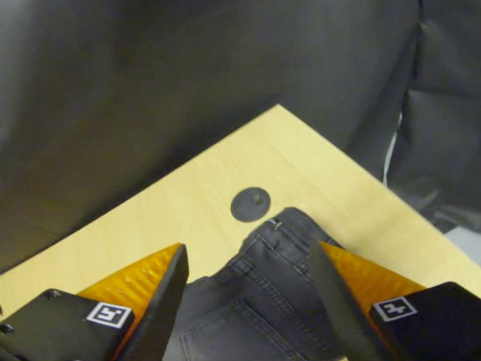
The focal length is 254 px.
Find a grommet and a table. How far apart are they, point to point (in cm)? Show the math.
Grommet: at (250, 203), depth ≈ 32.8 cm
Table: at (179, 209), depth ≈ 36.4 cm
Gap across the image ≈ 10.8 cm
Depth gap = 36.4 − 32.8 = 3.6 cm
Total distance = √(gap across the image² + depth gap²) = √(10.8² + 3.6²) = 11.4 cm
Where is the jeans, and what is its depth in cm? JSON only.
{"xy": [251, 320], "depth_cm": 20.7}
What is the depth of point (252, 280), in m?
0.245
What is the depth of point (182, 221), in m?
0.346
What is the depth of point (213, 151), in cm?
43.1
